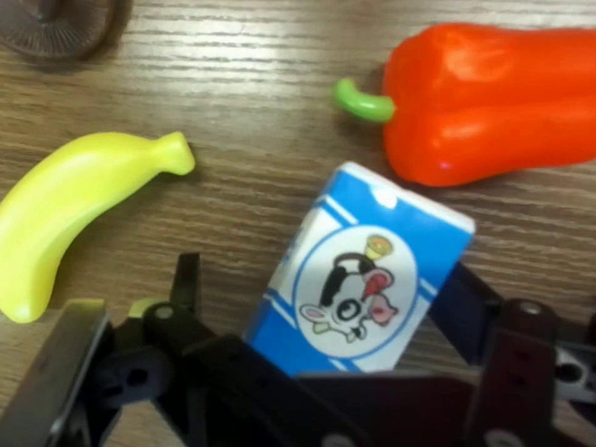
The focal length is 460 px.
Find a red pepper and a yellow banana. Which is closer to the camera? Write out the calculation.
Red pepper: pixel (505, 106), depth ≈ 12.4 cm
Yellow banana: pixel (77, 210), depth ≈ 16.9 cm
Comparison: 12.4 < 16.9
Answer: red pepper
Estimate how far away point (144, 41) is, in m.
0.181
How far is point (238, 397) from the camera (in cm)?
8.2
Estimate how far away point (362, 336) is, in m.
0.130
